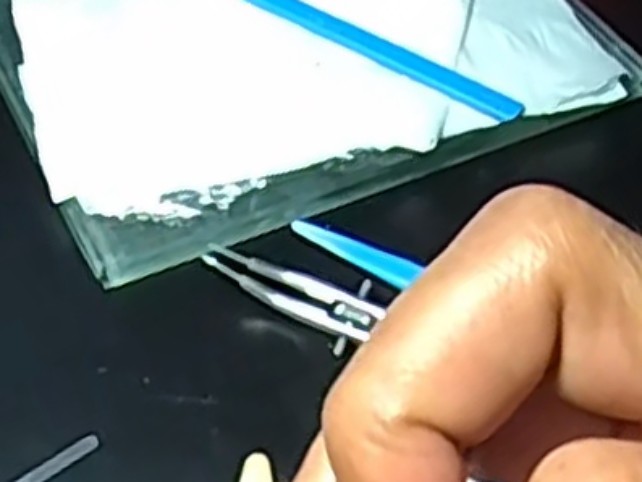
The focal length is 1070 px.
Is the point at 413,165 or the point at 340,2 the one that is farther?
the point at 340,2

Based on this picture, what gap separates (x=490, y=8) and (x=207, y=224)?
5.30 inches

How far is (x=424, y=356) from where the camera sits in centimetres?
12.6

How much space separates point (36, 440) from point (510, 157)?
0.173 meters

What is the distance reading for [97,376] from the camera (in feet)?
0.929

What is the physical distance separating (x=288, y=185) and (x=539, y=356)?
0.646ft

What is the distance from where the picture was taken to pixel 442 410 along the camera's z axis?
0.126 m

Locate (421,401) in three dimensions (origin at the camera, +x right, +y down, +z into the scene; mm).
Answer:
(12, 19, 125)

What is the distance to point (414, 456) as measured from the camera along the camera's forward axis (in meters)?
0.126

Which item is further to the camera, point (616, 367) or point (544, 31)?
point (544, 31)

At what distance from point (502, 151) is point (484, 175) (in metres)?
0.010

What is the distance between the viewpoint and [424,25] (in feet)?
1.182

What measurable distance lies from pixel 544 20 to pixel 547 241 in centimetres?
25.8

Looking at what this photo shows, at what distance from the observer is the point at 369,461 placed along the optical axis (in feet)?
0.413

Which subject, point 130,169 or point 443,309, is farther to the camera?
point 130,169

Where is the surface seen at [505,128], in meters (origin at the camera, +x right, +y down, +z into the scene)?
(0.058, -0.036, 0.336)

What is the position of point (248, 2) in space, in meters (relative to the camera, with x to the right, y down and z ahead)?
(-0.025, -0.081, 0.361)

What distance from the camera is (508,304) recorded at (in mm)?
126

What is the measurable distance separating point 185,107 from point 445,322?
217 millimetres

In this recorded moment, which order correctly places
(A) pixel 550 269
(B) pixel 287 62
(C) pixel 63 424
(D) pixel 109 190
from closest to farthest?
(A) pixel 550 269 < (C) pixel 63 424 < (D) pixel 109 190 < (B) pixel 287 62

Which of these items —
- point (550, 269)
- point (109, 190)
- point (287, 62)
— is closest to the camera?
point (550, 269)

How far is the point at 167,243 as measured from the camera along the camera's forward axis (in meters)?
0.305

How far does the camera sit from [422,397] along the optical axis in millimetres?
125
